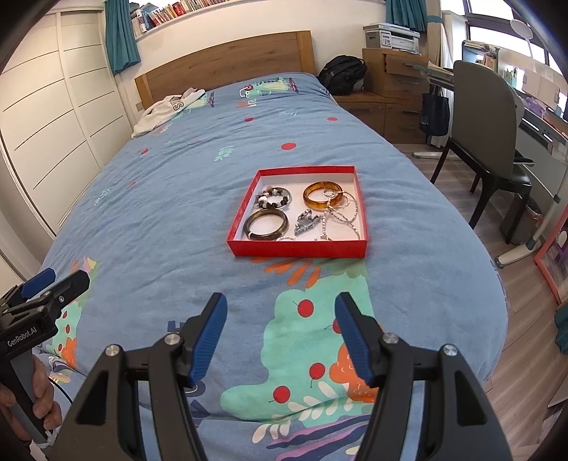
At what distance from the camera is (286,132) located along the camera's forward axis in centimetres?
67.5

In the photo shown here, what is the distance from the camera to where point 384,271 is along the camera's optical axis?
27.7cm

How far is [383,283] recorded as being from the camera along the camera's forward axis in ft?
0.871

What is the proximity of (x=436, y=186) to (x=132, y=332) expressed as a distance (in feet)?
5.342

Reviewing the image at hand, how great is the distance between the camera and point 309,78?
1.232m

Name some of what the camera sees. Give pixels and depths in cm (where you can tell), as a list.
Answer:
- beaded bracelet (274, 198)
- blue bedspread (178, 199): 48.3 cm
- amber bangle (321, 195)
- dark bangle (265, 224)
- grey chair (486, 117)
- red shallow box (249, 213): 39.6 cm

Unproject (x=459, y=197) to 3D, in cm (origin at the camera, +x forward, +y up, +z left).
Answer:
(105.1, 27.2, -116.7)

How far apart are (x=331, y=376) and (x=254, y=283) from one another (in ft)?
0.538

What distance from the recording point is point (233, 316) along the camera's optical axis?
27.8 cm

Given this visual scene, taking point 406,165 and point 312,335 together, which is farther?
point 406,165

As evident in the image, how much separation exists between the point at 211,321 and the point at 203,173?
53.6 cm

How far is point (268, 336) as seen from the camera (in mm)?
254

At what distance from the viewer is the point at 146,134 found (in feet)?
3.716

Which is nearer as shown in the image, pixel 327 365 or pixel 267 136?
pixel 327 365

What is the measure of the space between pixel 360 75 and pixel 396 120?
469 millimetres

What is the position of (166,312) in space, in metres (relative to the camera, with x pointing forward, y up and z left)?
(0.291, -0.114, 0.176)

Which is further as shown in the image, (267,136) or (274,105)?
(274,105)

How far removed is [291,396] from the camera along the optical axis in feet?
0.643
